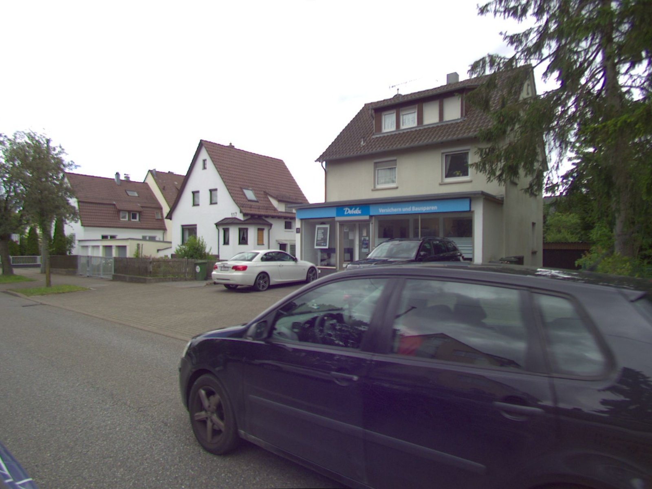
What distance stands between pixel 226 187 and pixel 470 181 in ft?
60.1

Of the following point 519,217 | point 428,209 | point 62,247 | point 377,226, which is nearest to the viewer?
point 428,209

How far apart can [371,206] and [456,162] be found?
20.4 ft

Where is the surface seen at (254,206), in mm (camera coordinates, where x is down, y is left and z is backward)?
(-2753, 5289, -30001)

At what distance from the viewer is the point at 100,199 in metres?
45.8

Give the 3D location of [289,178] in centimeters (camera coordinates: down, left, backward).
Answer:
(-592, 339, -3725)

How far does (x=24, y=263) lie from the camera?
38.1 metres

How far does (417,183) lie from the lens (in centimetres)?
1770

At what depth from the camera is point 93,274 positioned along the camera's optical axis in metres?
22.0

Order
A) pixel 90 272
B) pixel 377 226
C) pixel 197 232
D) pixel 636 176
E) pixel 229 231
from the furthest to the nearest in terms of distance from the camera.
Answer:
pixel 197 232
pixel 229 231
pixel 90 272
pixel 377 226
pixel 636 176

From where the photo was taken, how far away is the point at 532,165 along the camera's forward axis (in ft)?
37.3

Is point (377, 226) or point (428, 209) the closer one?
point (428, 209)

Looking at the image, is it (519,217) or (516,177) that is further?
(519,217)

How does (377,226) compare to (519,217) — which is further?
(519,217)

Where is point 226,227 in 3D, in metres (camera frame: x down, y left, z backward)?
(-1.20, 7.13, -28.93)

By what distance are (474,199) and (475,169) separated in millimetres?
2881

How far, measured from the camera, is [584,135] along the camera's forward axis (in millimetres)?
9170

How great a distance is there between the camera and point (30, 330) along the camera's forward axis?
807 centimetres

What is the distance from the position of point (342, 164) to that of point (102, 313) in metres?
13.0

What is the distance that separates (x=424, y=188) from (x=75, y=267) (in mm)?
20521

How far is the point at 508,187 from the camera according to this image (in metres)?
16.0

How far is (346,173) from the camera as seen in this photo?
19.8 meters

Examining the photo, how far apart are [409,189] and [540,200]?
861 cm
